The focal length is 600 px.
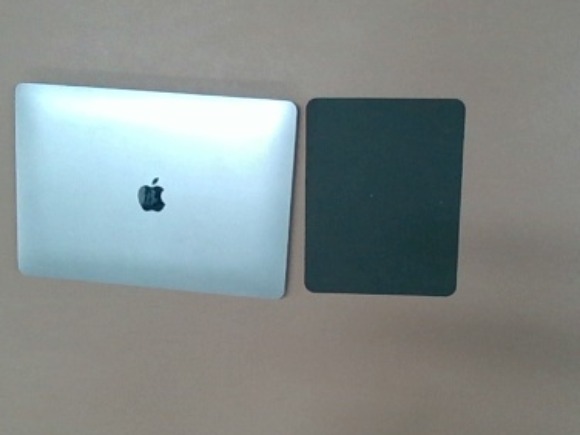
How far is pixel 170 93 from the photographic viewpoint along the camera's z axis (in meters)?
0.65

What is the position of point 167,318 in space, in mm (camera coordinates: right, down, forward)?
(-138, 115, 678)

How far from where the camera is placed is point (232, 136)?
63.5 centimetres

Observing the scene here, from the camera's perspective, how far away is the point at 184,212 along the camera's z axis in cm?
65.2

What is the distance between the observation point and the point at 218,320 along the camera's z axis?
0.67 metres

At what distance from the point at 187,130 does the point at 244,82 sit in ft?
0.26

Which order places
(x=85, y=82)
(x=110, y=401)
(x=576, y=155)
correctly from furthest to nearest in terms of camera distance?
(x=110, y=401) > (x=85, y=82) > (x=576, y=155)

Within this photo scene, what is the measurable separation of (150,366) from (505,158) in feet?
1.50

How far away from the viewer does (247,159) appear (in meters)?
0.64

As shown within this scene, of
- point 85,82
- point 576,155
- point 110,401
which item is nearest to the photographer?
point 576,155

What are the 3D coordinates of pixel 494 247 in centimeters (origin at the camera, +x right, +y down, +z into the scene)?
(21.8, 3.2, 62.9)

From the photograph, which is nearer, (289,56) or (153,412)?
(289,56)

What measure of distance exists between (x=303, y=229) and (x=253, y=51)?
0.19 m

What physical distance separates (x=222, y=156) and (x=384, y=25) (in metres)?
0.21

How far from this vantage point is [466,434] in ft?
2.16

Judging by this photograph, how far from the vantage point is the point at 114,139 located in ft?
2.14

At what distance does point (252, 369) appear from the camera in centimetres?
67.5

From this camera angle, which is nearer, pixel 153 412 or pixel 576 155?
pixel 576 155

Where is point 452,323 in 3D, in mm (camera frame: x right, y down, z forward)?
(178, 116, 644)

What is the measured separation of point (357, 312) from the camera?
65.3 cm

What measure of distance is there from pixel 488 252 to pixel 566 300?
0.10 metres

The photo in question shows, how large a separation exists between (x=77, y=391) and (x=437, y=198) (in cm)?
46.9

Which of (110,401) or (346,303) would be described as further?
(110,401)
